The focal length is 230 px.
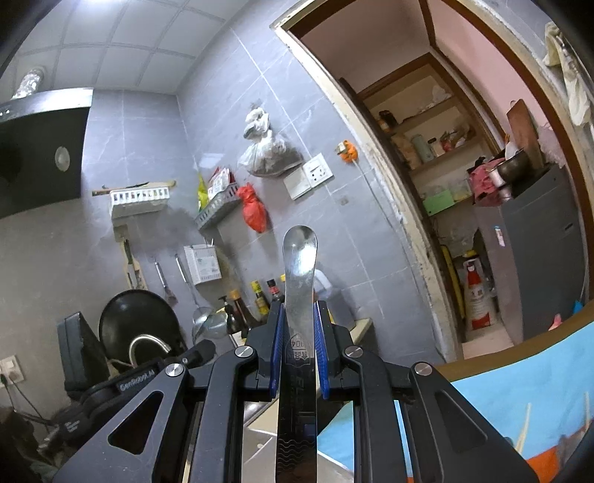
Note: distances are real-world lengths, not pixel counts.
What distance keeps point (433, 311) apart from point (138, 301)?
0.948 metres

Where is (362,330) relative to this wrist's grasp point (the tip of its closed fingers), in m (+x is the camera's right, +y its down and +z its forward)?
(0.205, 0.214, 0.514)

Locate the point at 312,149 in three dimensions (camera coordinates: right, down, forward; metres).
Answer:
(0.057, -0.325, 0.703)

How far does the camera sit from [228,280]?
972 millimetres

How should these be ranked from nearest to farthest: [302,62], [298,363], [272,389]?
[272,389] → [298,363] → [302,62]

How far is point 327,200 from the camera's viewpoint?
71.3 centimetres

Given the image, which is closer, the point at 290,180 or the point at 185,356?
the point at 185,356

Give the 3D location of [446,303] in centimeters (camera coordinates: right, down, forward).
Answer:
(47.4, 17.3, 58.5)

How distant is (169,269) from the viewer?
811 mm

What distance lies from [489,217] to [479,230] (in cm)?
38.9

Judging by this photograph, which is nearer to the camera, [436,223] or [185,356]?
[185,356]

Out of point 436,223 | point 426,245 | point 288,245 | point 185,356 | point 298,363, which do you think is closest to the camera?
point 298,363

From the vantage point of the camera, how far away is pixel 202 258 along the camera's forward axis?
867mm

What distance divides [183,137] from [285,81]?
0.714 meters

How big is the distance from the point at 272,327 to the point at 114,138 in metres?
1.218

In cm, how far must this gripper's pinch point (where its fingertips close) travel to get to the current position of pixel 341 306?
59.4

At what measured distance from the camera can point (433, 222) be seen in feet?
5.161

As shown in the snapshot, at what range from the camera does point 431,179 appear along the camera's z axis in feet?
5.218

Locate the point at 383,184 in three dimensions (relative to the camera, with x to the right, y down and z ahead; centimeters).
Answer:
(25.6, -18.7, 60.9)

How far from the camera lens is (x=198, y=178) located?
107.1cm

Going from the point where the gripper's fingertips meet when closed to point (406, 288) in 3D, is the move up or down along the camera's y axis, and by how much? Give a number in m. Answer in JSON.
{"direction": "down", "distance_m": 0.083}

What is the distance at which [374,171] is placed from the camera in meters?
0.613

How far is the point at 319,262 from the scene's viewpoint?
77.9 cm

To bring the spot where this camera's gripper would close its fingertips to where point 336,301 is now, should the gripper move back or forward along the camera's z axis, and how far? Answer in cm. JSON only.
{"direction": "forward", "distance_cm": 55.5}

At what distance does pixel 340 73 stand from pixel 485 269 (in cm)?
204.6

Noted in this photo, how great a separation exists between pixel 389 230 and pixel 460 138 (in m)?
1.523

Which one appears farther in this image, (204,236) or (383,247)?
(204,236)
